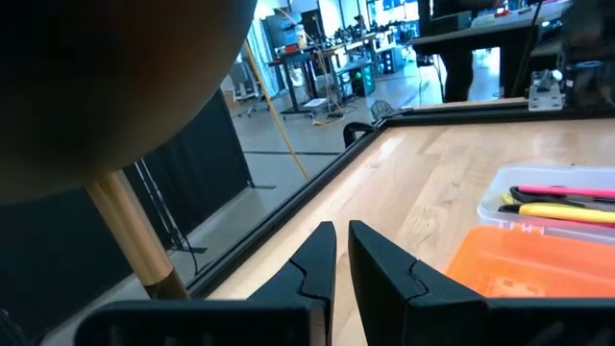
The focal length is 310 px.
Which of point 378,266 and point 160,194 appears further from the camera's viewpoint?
point 160,194

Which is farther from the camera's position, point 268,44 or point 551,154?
point 268,44

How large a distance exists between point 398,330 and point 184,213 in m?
2.431

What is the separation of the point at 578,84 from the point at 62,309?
2.470m

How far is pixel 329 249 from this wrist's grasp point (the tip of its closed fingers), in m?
0.029

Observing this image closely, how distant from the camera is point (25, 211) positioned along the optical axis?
1647 millimetres

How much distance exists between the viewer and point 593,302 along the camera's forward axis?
0.115 ft

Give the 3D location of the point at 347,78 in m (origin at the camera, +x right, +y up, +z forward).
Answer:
(0.538, 1.411, 4.491)

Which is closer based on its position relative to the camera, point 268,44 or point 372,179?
point 372,179

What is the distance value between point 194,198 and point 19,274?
104.4 centimetres

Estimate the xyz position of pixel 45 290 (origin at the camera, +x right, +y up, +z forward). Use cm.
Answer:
(-148.0, -64.2, 172.4)

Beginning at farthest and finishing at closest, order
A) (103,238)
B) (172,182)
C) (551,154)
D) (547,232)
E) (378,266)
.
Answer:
(172,182) > (103,238) > (551,154) > (547,232) > (378,266)

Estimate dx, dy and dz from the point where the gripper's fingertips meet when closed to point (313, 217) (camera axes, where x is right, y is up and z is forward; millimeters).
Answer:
(-5, -42, 346)

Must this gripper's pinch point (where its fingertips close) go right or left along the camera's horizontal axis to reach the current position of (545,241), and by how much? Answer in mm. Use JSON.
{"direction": "right", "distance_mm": 202}

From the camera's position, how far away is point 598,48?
1.612 ft

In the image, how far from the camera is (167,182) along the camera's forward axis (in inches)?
86.23

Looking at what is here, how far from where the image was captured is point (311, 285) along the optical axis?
0.062 metres

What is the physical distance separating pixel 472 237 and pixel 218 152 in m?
2.446

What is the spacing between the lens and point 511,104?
2.136 ft

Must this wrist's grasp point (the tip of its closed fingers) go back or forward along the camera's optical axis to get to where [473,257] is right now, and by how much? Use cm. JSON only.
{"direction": "forward", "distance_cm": 18.5}

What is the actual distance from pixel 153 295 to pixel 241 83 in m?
5.439

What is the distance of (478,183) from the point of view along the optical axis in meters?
0.439

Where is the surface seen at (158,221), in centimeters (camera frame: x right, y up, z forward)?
(-104.9, -31.4, 213.8)

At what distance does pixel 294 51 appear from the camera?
4.161m

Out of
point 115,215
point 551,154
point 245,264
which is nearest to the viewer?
point 115,215

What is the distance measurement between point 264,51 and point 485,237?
472.7cm

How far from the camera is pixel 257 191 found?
104.82 inches
